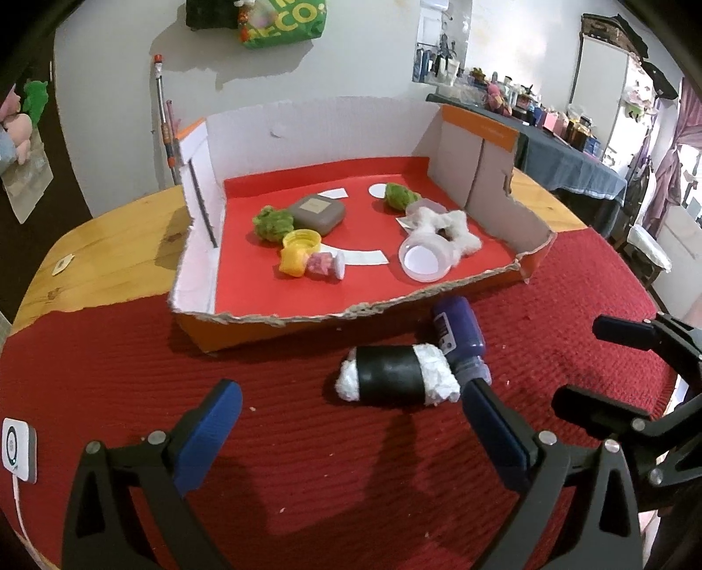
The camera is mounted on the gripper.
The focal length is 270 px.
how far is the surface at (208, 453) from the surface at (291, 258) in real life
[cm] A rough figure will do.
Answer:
14 centimetres
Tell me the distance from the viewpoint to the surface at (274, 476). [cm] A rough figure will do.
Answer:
11 centimetres
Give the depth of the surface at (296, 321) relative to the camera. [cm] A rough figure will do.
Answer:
12 centimetres
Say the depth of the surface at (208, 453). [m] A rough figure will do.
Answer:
0.07 metres
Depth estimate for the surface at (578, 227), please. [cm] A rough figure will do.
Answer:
31 centimetres
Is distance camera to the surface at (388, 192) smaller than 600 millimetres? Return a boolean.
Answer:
true
